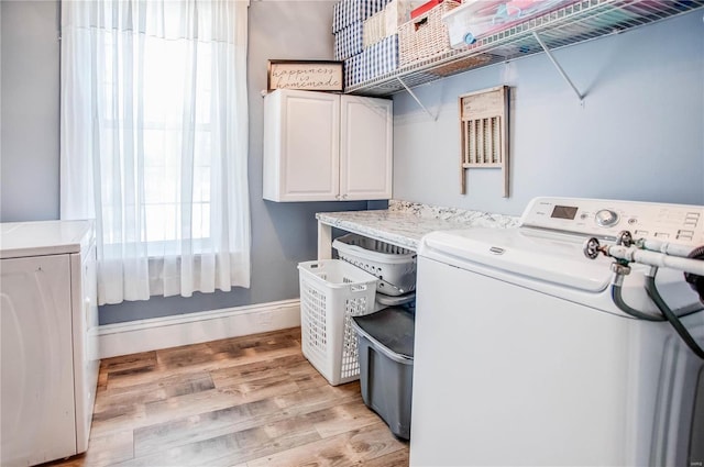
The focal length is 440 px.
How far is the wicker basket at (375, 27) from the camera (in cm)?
265.2
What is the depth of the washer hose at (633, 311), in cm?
91.0
